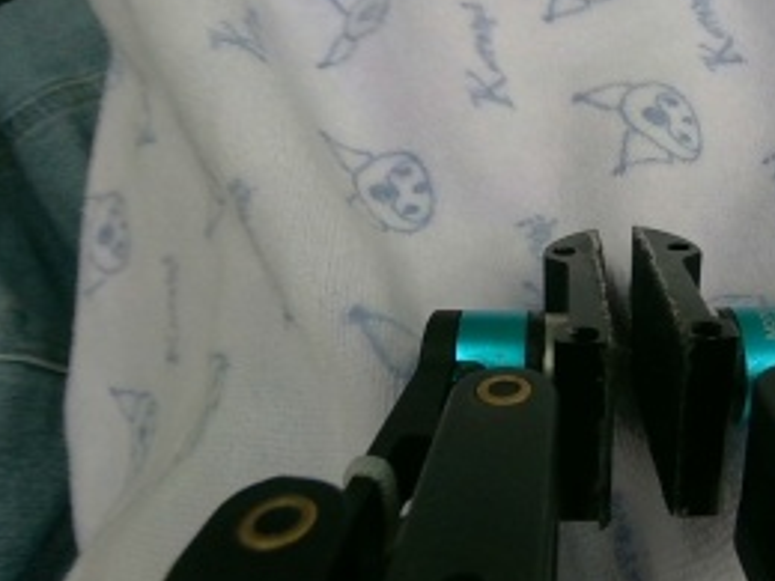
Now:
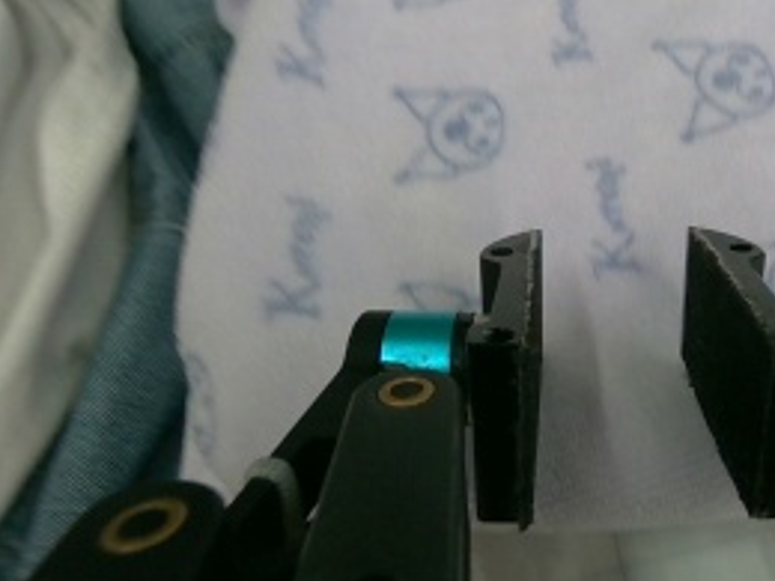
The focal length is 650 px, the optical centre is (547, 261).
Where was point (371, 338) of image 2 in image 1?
on the gripper
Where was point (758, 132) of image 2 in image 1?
hidden
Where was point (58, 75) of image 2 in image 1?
out of view
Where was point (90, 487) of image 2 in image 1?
out of view
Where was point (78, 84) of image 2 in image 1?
out of view
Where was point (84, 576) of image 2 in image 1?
on the gripper
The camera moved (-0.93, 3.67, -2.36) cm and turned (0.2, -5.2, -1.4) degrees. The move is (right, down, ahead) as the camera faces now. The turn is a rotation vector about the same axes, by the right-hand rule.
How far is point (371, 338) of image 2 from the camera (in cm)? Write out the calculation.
Same point in image 1: it moves with the camera, so can't triangulate
Depth ≈ 8.3 cm
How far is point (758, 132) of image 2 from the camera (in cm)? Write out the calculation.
Same point in image 1: hidden, so can't triangulate
Depth ≈ 16.4 cm
